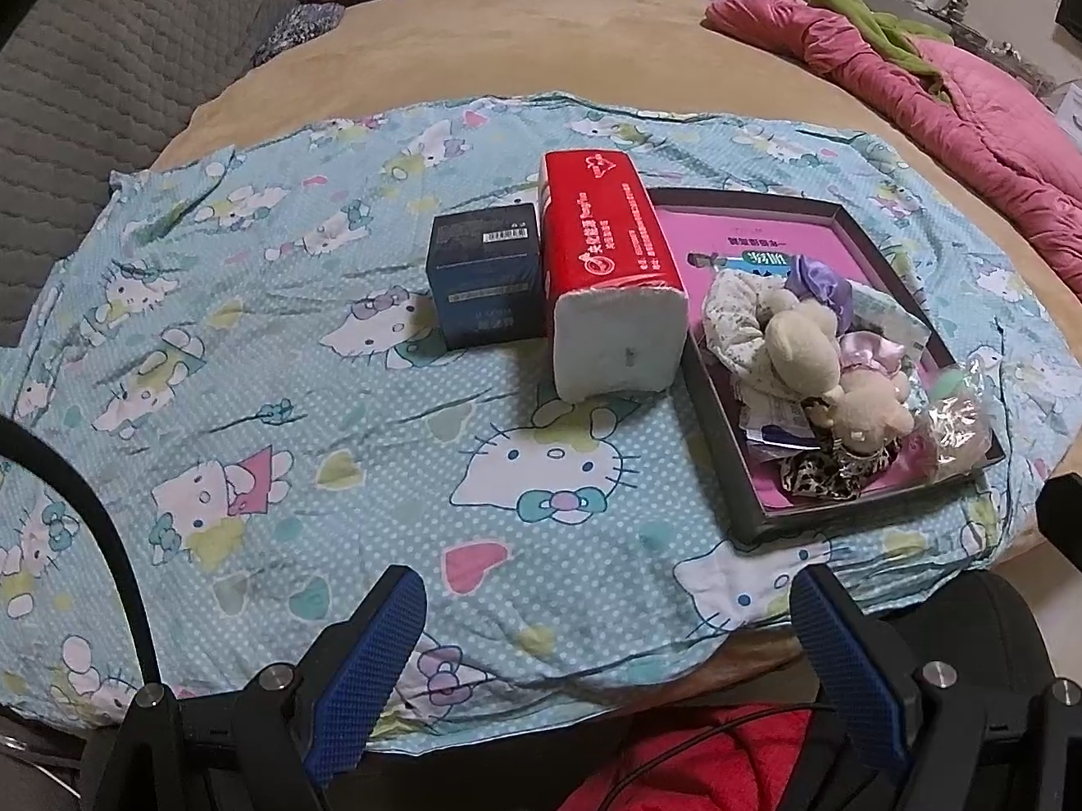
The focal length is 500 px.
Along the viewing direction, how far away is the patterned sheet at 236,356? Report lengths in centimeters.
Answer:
It's roughly 31 cm from the lens.
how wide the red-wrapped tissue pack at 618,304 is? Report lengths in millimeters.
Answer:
Around 71 mm across.
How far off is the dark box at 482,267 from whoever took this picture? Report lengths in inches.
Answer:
It's 12 in away.
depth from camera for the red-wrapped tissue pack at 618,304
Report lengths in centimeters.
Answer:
Close to 26 cm.
